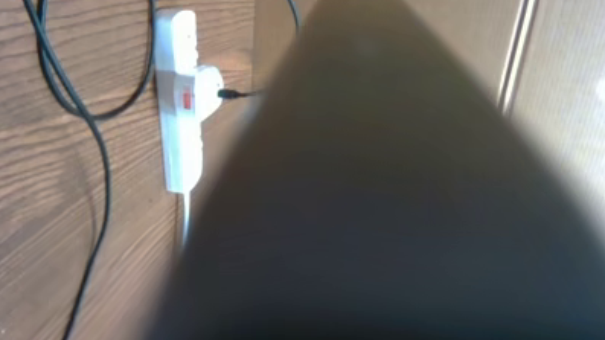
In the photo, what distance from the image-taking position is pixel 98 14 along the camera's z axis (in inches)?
16.50

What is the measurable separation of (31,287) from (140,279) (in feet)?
0.609

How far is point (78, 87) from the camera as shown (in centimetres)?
40.5

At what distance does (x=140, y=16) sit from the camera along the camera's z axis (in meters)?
0.488

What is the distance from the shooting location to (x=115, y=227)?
0.486m

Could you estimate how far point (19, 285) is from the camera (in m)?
0.362

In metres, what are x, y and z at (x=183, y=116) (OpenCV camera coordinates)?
(-0.125, -0.056, 0.533)

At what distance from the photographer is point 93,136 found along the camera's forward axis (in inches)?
17.04

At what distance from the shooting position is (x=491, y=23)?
796 mm

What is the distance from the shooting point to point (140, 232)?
54.2cm

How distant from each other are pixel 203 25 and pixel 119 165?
0.241m

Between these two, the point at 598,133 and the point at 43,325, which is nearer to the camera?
the point at 43,325

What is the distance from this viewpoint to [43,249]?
38.5cm

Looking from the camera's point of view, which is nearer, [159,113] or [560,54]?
[159,113]

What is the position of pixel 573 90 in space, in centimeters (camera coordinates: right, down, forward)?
(44.5, -13.0, 80.4)

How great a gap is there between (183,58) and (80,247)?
0.220 m

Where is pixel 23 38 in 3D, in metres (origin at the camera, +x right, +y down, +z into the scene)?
(-0.186, -0.087, 0.341)

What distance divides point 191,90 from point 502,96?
548 millimetres

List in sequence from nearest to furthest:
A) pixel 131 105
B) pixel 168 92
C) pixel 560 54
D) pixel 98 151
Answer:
pixel 98 151, pixel 131 105, pixel 168 92, pixel 560 54

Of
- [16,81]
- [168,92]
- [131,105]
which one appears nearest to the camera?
[16,81]

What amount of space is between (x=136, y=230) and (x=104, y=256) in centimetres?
6.0

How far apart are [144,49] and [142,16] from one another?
31 mm

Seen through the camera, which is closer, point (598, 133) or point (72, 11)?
point (72, 11)
